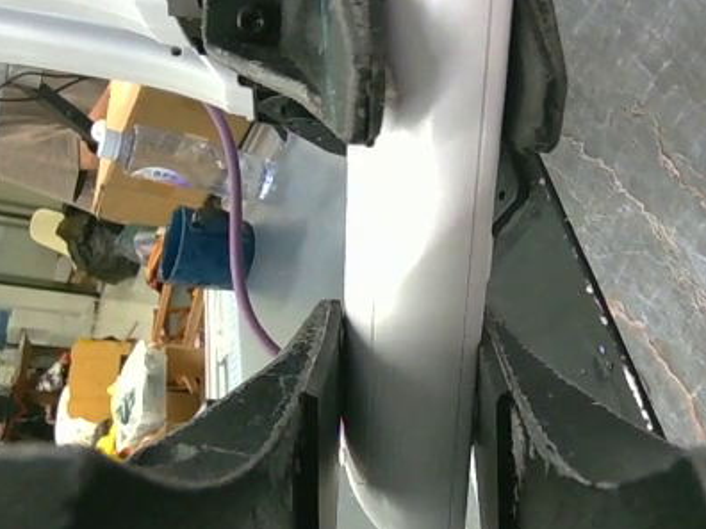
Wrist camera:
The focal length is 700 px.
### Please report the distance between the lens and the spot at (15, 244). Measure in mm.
approx. 5605 millimetres

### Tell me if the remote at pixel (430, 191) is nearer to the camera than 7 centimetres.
no

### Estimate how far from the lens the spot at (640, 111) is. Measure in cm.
approx. 32.8 centimetres

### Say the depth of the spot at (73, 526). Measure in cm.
approx. 3.4 centimetres

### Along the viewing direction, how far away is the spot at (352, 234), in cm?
approx. 12.2 centimetres

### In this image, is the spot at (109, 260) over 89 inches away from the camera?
yes

